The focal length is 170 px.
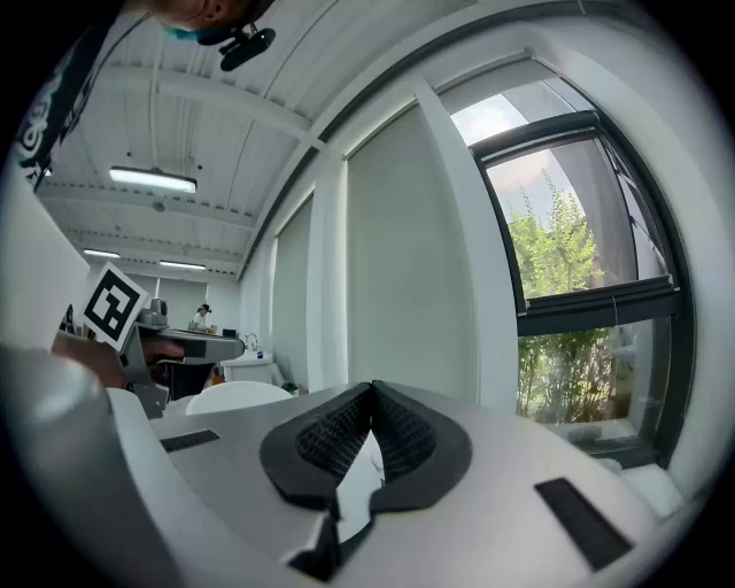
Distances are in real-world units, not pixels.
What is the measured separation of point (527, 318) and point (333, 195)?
4.716ft

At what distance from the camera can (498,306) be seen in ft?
1.290

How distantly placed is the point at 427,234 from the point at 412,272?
19.7 centimetres

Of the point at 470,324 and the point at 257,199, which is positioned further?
the point at 257,199

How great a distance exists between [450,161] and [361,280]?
780mm

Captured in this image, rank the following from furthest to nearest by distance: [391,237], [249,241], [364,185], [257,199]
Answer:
[249,241]
[257,199]
[364,185]
[391,237]

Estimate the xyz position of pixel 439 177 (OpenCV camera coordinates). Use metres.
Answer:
(0.354, -0.595, 0.747)

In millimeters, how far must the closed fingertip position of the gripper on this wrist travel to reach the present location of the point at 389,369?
839

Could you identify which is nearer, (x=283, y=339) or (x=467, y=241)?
(x=467, y=241)

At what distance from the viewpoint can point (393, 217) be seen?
0.943 m

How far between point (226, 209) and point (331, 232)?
2.590 m

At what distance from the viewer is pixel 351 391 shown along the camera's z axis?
0.092 metres

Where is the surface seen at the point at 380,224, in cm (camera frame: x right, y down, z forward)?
(6.9, -42.7, 100.7)

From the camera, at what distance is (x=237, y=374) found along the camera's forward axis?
1.440 m

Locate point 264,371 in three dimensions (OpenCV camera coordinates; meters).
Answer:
(-1.132, 0.829, 1.633)

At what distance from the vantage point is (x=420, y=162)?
0.828 meters

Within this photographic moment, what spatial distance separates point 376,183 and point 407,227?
48.3 cm

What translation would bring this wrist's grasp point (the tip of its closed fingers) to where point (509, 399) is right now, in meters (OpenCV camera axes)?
(0.369, 0.216, 0.231)

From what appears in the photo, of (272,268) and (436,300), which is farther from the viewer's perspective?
(272,268)

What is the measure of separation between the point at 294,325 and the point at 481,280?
1.845 m

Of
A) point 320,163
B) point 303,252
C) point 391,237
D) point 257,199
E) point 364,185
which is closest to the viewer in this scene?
point 391,237

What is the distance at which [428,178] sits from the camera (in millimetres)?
790

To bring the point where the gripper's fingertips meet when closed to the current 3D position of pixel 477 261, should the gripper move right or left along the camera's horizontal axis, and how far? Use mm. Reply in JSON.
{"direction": "right", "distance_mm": 315}

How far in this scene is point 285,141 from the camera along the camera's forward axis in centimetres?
142.3

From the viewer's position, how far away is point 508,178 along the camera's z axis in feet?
2.034

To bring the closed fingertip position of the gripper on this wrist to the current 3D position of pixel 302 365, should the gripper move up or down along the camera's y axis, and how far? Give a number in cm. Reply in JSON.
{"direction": "down", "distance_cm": 67.5}

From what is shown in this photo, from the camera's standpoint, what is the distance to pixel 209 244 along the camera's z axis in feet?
10.051
